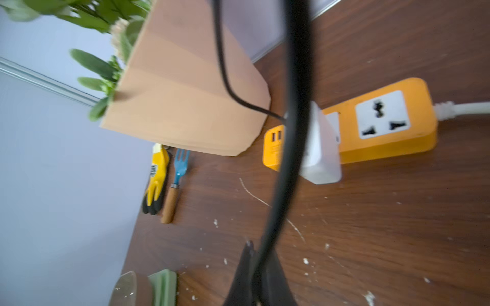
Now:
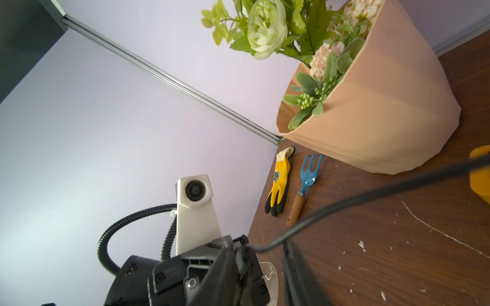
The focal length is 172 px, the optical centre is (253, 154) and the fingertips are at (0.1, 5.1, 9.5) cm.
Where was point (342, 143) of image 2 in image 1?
[162, 132]
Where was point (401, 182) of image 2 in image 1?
[242, 161]
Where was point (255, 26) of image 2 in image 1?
out of view
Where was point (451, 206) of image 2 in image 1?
[262, 176]
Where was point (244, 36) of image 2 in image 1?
out of view
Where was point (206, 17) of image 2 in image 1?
out of view
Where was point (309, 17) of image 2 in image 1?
out of view
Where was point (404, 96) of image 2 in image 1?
[199, 82]
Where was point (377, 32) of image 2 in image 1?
[158, 17]
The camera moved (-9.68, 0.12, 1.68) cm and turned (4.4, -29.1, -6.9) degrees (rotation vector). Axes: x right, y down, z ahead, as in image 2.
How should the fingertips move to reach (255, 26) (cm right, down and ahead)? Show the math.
Same point in image 1: out of view, so can't triangulate
Estimated depth ≈ 19.3 cm
Right of the camera ≈ 0.3 cm
Down from the camera ≈ -13.4 cm
From the fingertips = (right, down, depth) - fingertips = (0.3, -13.4, 19.3) - (0.1, 5.1, 9.5) = (0.2, -18.5, 9.8) cm
Between the fingers? no
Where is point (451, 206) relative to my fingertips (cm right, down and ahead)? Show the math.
Same point in image 1: (262, 176)
Lens distortion: small
With the camera's turn undone = (262, 176) rotated by (-4.4, 29.1, 6.9) degrees = (357, 202)
Parallax in x = 357 - 451 = -94 px
Pixels from centre = 357 - 253 = 104 px
Depth = (focal length · move right - pixels from centre · move ahead) / parallax = (172 · (-9.68) - 104 · 1.68) / (-94) = (-1664.96 - 174.72) / (-94) = -1839.68 / (-94) = 19.6 cm
Right of the camera ≈ 22.7 cm
Down from the camera ≈ 5.6 cm
From the fingertips = (right, down, depth) - fingertips = (22.7, 5.6, 19.6) - (0.1, 5.1, 9.5) = (22.6, 0.5, 10.1) cm
Between the fingers? no
